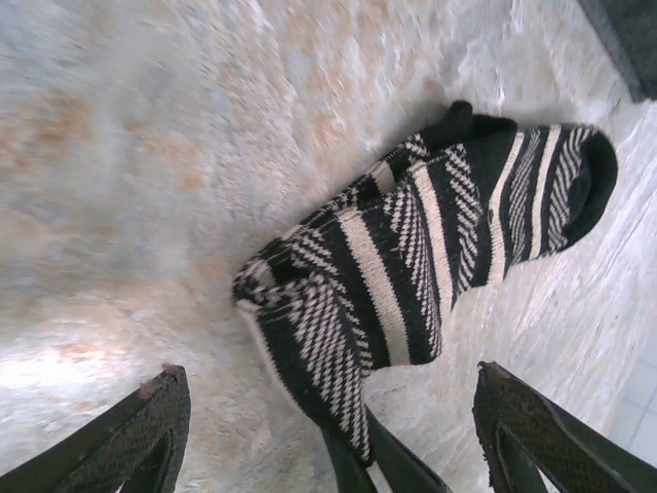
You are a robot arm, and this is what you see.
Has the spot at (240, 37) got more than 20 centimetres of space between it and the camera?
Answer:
No
